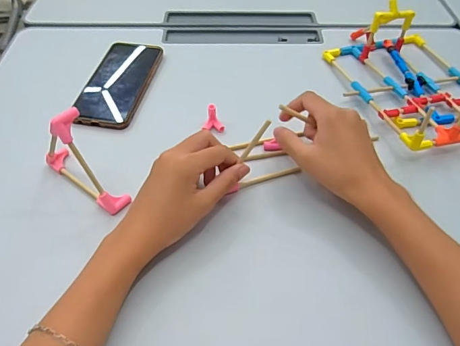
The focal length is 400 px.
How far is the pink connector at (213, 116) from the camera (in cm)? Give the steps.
Opposite edges: (210, 103), (210, 130)
True span across the line of sight ~ 3.2 cm
Span in the image = 130 - 103 = 27 px
Distance = focal length * true span / span in the image = 400 * 3.2 / 27 = 47.4 cm
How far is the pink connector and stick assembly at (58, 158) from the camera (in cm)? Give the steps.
Opposite edges: (54, 116), (113, 215)
True span across the line of sight ~ 11.0 cm
Span in the image = sqrt((113 - 54)**2 + (215 - 116)**2) = 115 px
Distance = focal length * true span / span in the image = 400 * 11.0 / 115 = 38.3 cm
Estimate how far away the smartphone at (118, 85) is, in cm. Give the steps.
Opposite edges: (137, 44), (95, 126)
True span across the line of sight ~ 12.1 cm
Span in the image = sqrt((137 - 95)**2 + (126 - 44)**2) = 92 px
Distance = focal length * true span / span in the image = 400 * 12.1 / 92 = 52.6 cm
